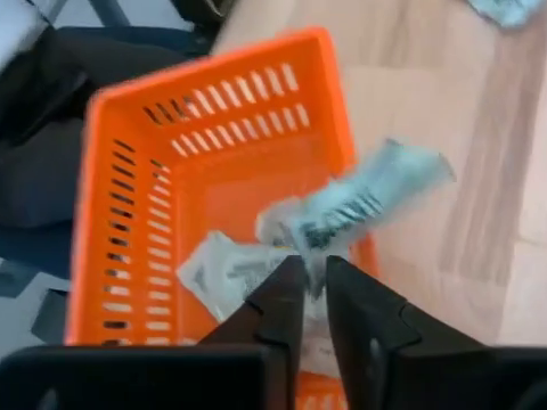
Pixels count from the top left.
At what distance from the camera does the Stevia sachet seen at (366,198) appear?
A: 22cm
B: 10cm
C: 97cm
D: 46cm
-> B
At what distance from the camera does the spot at (521,104) appear?
A: 17cm
B: 33cm
-> A
At what distance from the camera does the spot at (27,70) appear?
A: 28cm
B: 51cm
-> B
At what distance from the camera does the spot at (114,257) appear?
A: 28cm
B: 16cm
-> B
At what distance from the camera does the spot at (434,87) appear?
A: 11cm
B: 7cm
C: 30cm
D: 18cm
-> D
At what distance from the camera does the spot at (397,22) appear?
A: 12cm
B: 34cm
C: 7cm
D: 20cm
-> D
